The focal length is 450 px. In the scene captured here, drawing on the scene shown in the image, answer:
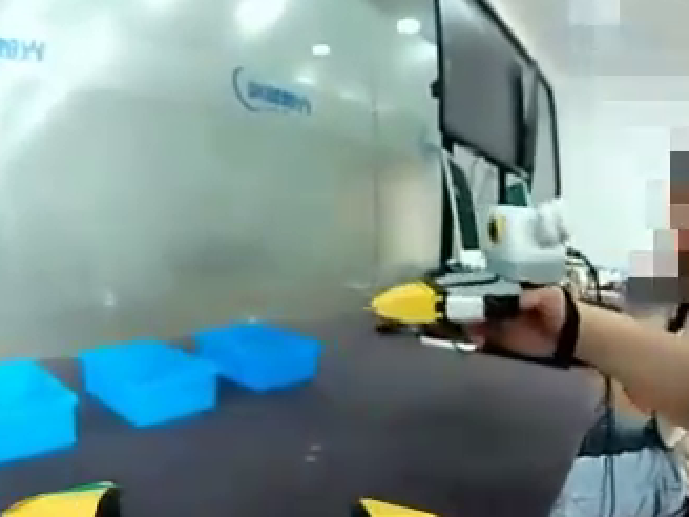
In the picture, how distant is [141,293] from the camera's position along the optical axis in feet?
2.44

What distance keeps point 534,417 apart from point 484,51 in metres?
0.86

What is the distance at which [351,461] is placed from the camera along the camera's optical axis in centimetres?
38.1

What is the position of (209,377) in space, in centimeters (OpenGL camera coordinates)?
(-15.0, -13.3, -47.1)

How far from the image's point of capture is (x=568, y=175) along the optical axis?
2.99 metres

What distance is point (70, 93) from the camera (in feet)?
1.98

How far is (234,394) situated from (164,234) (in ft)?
1.25

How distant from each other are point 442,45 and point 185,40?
50.8cm

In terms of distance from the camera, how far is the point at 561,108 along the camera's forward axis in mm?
2934

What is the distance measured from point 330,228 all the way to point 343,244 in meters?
0.07

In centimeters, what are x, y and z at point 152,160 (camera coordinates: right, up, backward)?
(-33.9, 18.5, -74.4)

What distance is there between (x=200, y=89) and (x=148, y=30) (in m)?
0.16

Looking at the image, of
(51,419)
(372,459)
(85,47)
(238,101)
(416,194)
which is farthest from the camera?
(416,194)

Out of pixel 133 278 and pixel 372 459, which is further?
pixel 133 278

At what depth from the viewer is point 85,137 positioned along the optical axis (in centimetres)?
63.5

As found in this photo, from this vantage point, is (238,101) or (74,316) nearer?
(74,316)

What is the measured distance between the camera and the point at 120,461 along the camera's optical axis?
327 millimetres

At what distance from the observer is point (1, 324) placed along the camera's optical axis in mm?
536

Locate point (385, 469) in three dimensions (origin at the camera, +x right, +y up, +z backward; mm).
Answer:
(44, -187, -371)

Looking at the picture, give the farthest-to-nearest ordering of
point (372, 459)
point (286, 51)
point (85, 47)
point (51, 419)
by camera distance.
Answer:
point (286, 51) → point (85, 47) → point (372, 459) → point (51, 419)

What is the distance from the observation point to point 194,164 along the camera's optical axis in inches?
32.11

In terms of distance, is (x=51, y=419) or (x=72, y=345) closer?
(x=51, y=419)

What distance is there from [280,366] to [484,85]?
81.8 centimetres
